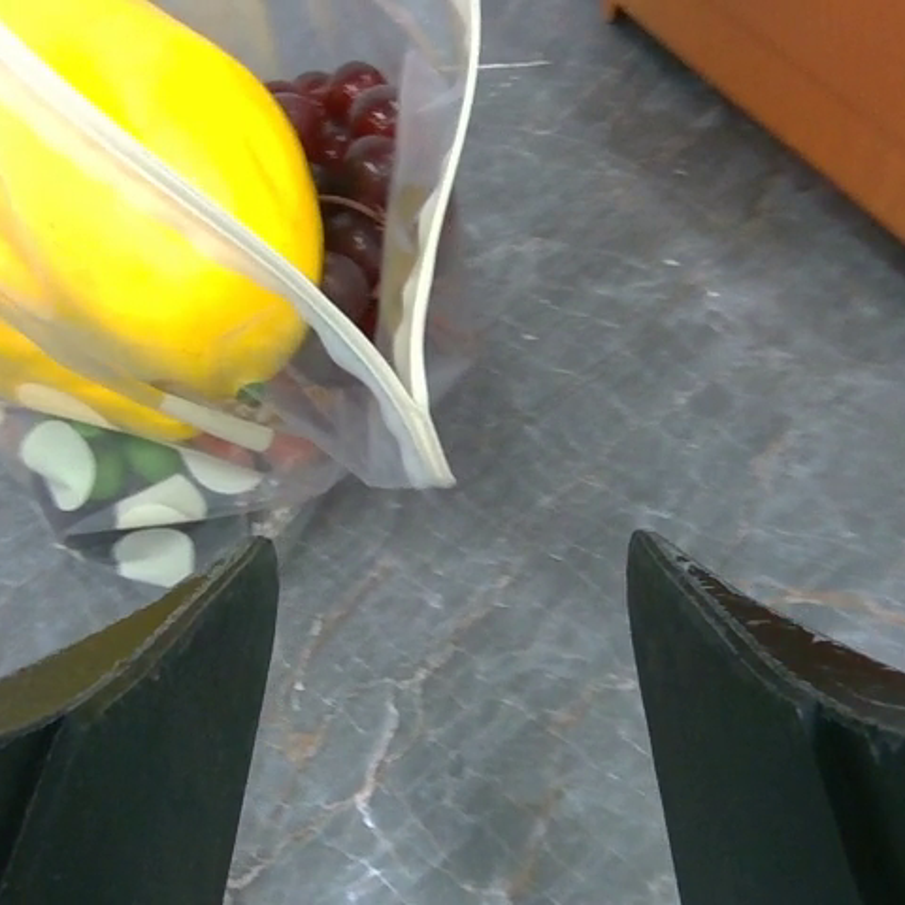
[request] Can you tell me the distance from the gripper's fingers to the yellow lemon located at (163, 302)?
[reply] 73 mm
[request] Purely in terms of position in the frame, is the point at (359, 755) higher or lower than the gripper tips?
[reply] Lower
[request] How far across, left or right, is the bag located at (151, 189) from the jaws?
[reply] Left 51 mm
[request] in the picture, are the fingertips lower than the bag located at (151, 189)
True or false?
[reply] True
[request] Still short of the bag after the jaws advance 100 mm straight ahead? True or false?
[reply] False
